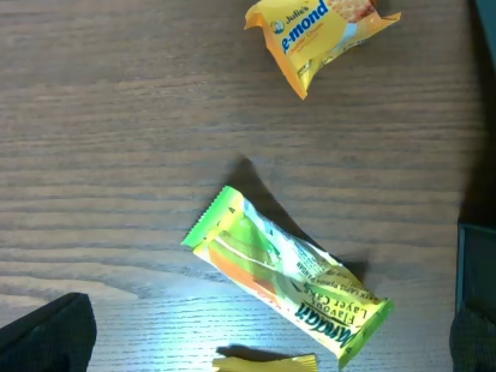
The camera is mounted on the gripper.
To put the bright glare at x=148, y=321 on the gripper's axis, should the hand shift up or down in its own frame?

down

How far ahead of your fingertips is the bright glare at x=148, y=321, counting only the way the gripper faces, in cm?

11.4 centimeters

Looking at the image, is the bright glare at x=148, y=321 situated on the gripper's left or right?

left

